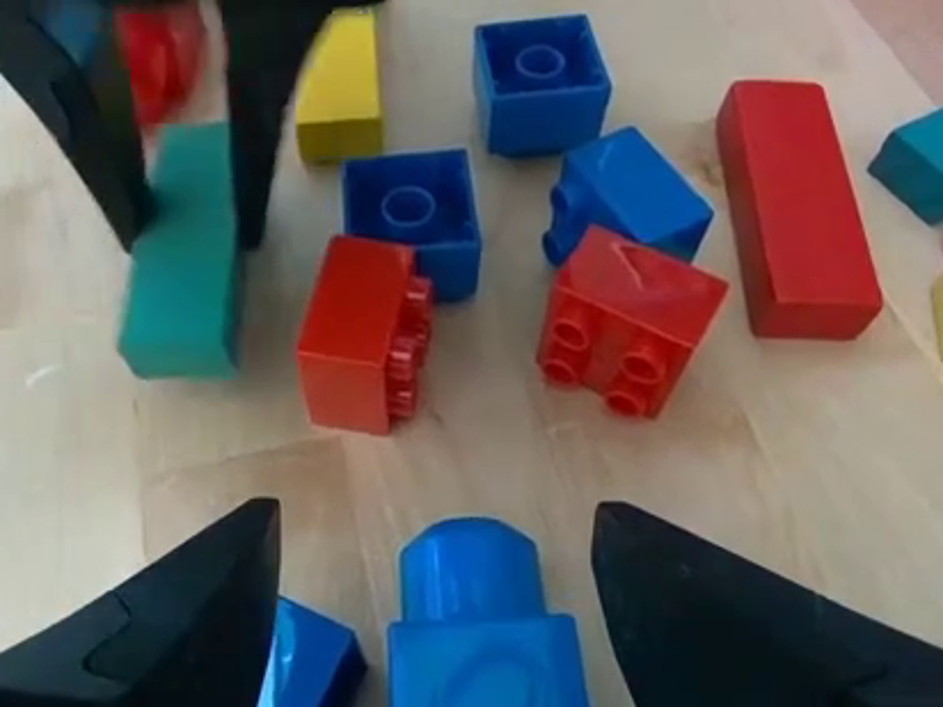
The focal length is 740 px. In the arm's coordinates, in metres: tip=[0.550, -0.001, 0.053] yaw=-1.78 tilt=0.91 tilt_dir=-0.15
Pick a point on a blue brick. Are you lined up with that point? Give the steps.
Blue brick: at (472, 669)
Where the gripper would land if it went straight down: (443, 594)
Gap right in the picture: about 0.005 m
Gap up in the picture: about -0.013 m
Picture right, in the arm's axes = (cos(yaw), sin(yaw)) = (cos(-1.78), sin(-1.78)) = (-0.208, -0.978)
Picture up, in the arm's axes = (-sin(yaw), cos(yaw)) = (0.978, -0.208)
Move = gap right * picture right + gap up * picture up = 0.005 * (-0.208, -0.978) + (-0.013) * (0.978, -0.208) = (-0.014, -0.002) m
New position = tip + move = (0.550, -0.001) + (-0.014, -0.002) = (0.536, -0.003) m
Length of the move = sqrt((-0.014)^2 + (-0.002)^2) = 0.014 m
Lined up (within 0.02 m)? 0.014 < 0.02, so yes
